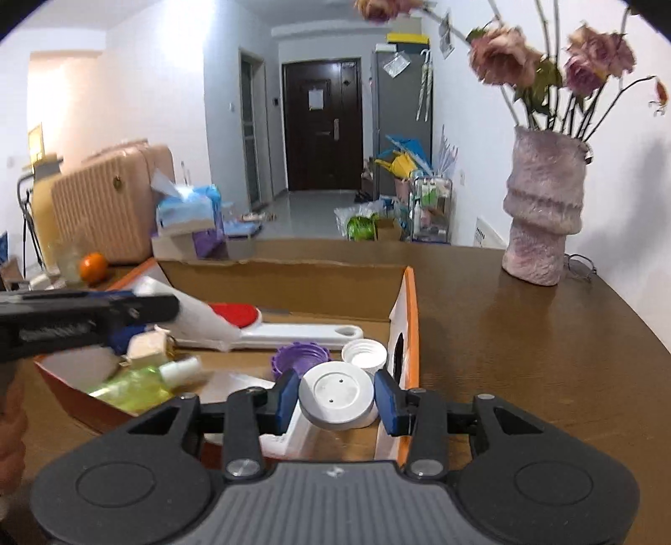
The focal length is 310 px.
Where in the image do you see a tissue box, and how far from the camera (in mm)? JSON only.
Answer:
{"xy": [187, 210], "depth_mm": 446}

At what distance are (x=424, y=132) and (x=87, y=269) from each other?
2.811 meters

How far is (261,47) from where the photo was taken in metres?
2.899

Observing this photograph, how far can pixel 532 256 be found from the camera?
0.402 m

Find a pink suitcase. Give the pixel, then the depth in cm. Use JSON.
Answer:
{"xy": [111, 206], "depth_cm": 45.4}

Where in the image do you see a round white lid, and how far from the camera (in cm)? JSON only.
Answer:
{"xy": [336, 395], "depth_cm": 13.5}

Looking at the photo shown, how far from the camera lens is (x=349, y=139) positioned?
4085 millimetres

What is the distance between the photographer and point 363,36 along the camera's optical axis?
10.412ft

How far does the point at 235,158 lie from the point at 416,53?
6.934ft

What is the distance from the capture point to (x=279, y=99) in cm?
383.3

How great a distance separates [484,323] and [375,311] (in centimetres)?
13.4

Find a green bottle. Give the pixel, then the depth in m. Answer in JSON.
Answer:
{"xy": [139, 386], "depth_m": 0.223}

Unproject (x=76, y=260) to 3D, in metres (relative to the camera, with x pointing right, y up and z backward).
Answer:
(-0.537, 0.087, -0.471)

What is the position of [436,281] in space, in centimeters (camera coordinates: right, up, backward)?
(14.2, 3.1, -43.1)

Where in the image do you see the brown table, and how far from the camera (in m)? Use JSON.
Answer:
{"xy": [524, 356], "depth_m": 0.283}

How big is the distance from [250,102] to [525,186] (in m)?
3.856

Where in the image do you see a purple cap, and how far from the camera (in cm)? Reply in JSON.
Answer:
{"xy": [299, 359], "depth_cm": 27.3}

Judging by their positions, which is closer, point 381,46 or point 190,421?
point 190,421

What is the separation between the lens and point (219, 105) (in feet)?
7.764

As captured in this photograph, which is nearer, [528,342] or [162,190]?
[528,342]

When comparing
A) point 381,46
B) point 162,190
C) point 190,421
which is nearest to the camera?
point 190,421

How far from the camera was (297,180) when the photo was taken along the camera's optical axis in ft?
14.715

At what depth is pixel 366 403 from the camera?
0.131 metres
